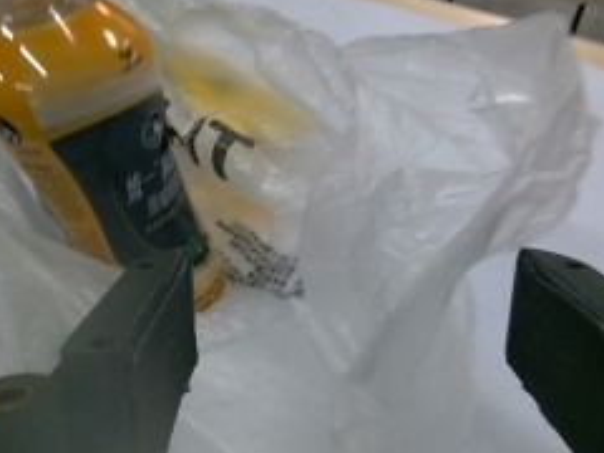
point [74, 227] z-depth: 7.9 inches
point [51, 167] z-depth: 6.9 inches
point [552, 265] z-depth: 3.5 inches
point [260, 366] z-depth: 9.1 inches
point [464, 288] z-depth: 9.8 inches
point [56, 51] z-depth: 6.3 inches
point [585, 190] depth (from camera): 11.2 inches
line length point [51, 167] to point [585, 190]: 10.0 inches
